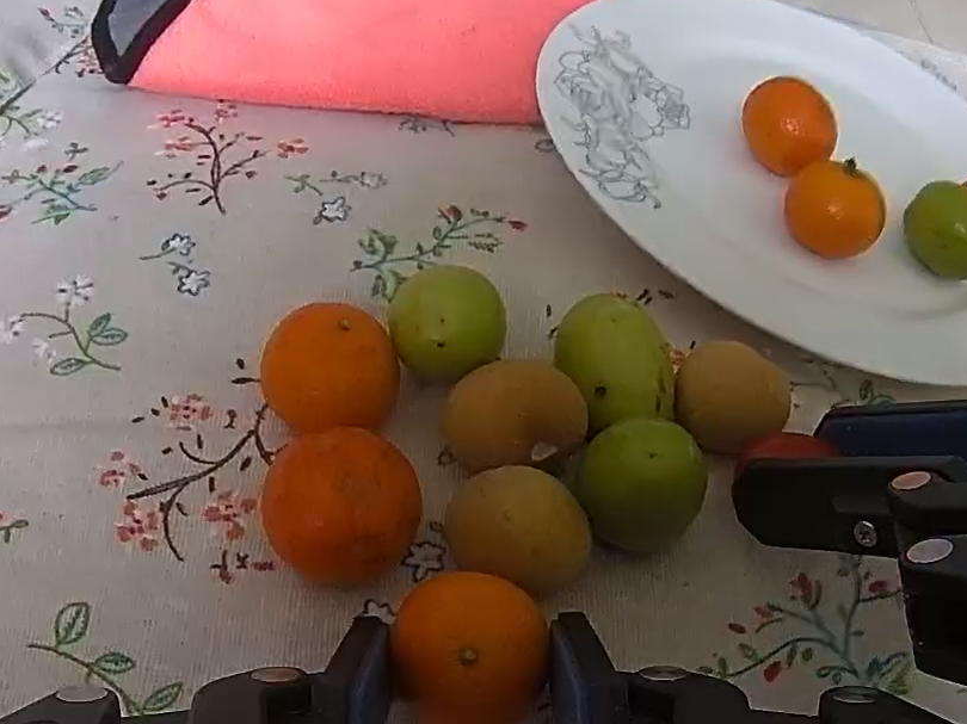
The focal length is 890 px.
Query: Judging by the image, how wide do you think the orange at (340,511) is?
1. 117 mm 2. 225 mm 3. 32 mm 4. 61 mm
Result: 3. 32 mm
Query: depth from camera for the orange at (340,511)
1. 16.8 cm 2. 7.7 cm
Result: 1. 16.8 cm
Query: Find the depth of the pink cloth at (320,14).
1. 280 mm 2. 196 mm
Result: 1. 280 mm
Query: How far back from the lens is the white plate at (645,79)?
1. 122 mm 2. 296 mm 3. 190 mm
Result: 2. 296 mm
